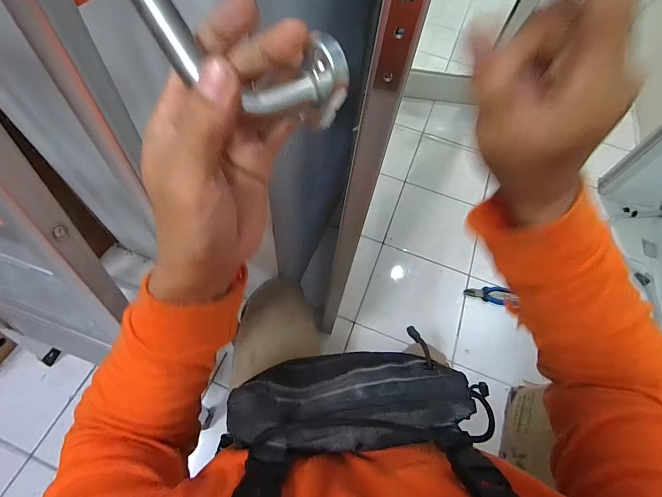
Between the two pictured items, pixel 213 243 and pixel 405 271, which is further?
pixel 405 271

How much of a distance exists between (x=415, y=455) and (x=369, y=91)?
327 mm

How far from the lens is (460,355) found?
0.977 m

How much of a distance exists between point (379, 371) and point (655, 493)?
0.667ft

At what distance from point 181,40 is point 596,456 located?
0.379 meters

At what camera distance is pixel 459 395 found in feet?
1.090

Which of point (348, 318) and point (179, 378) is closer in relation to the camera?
point (179, 378)

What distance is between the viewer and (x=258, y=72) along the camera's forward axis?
19.2 cm

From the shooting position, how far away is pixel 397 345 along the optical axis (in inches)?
37.93

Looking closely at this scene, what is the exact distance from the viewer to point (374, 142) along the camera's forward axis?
0.359m

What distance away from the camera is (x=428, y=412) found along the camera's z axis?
32.1 cm

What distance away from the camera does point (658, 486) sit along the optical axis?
221 mm

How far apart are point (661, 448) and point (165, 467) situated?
1.215 ft

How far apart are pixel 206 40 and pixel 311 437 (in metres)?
0.299

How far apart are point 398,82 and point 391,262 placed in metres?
0.839

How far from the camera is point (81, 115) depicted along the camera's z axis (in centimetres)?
27.2

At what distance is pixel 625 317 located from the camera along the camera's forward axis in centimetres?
27.8

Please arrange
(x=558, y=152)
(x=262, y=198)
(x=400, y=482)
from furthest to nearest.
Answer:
(x=400, y=482), (x=262, y=198), (x=558, y=152)

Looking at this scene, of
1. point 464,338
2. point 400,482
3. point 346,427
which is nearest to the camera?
point 400,482

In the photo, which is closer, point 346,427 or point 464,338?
point 346,427

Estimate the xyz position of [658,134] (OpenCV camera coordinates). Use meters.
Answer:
(1.090, -0.379, 1.135)

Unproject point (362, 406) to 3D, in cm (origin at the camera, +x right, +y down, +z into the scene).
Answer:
(2.9, 14.6, 31.3)

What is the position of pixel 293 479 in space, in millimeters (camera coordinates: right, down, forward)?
(-28, 174, 254)
